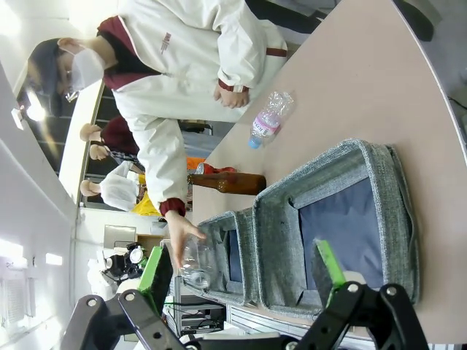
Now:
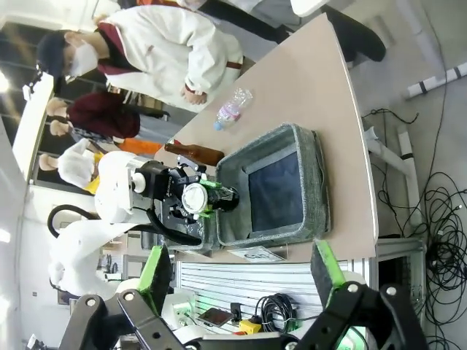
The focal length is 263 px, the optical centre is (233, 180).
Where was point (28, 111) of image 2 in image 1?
[72, 136]
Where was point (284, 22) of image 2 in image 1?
[317, 6]
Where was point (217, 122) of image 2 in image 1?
[252, 139]
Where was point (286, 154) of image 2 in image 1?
[350, 182]
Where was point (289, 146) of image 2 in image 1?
[354, 171]
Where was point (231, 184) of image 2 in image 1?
[276, 223]
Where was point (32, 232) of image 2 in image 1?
[86, 253]
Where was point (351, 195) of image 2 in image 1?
[452, 252]
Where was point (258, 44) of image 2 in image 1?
[295, 40]
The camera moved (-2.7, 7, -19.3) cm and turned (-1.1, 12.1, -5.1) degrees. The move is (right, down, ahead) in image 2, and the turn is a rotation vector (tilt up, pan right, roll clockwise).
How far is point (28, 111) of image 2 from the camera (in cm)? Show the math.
Match in image 1: (72, 136)
Lens distortion: too large to triangulate
Estimated depth ≈ 480.4 cm
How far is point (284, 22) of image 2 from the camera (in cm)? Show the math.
Match in image 1: (317, 6)
Lens distortion: too large to triangulate
Estimated depth ≈ 115.0 cm
